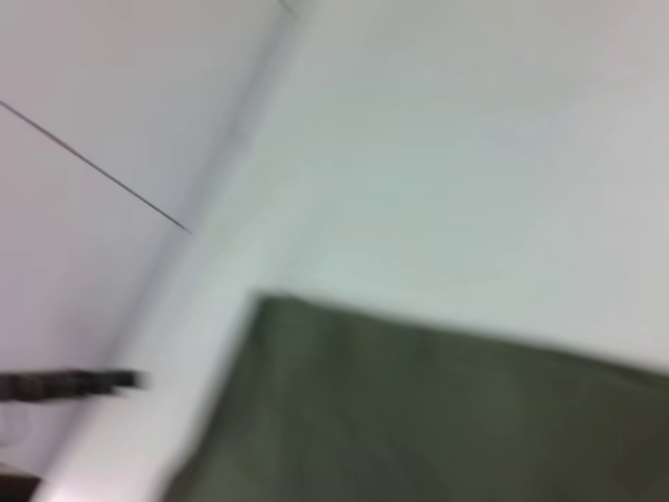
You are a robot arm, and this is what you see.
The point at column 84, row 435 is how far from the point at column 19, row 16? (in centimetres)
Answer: around 56.0 cm
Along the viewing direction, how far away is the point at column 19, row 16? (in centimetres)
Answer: around 80.9 cm
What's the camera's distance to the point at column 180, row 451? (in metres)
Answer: around 0.702 m
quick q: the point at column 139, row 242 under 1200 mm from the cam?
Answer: yes
